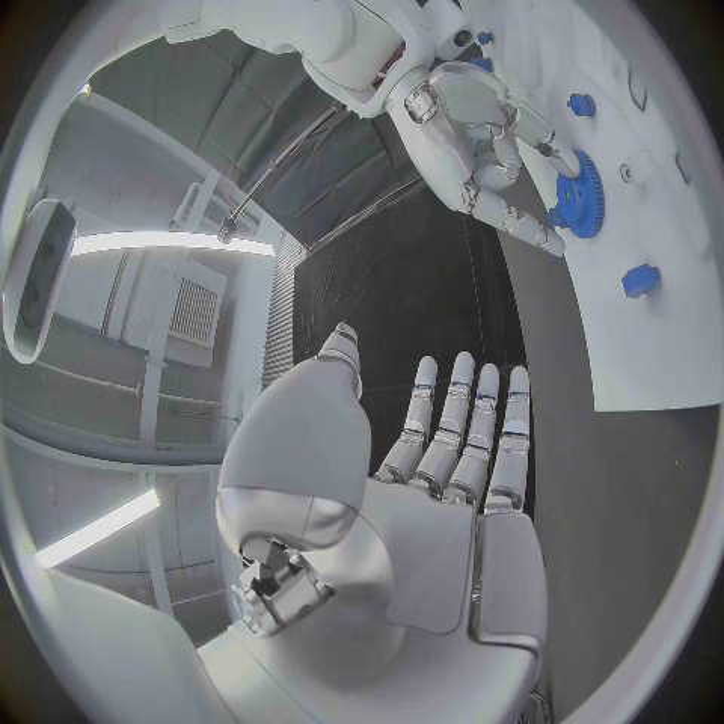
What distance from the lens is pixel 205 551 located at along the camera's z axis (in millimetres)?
1573

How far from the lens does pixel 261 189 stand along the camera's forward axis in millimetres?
1017

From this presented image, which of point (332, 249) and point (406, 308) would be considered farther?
point (332, 249)

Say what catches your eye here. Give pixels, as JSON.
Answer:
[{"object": "gear", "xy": [578, 195]}]

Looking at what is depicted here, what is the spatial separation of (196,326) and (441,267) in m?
2.29

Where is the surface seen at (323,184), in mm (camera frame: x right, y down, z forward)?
(-249, -848, 1036)

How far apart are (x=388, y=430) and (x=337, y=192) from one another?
1.11 meters

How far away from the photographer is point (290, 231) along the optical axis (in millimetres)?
1293

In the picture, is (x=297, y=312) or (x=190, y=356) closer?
(x=297, y=312)

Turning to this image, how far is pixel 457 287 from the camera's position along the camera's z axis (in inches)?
27.64

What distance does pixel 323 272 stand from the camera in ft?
4.07

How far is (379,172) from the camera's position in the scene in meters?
0.98

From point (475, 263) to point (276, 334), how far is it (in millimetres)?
1487

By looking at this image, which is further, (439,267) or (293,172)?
(293,172)

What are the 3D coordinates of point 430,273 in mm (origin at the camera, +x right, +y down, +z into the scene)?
(263, -291, 780)

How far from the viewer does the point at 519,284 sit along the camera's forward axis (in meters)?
0.33

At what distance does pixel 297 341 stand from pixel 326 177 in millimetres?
860

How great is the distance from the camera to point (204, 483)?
1712mm
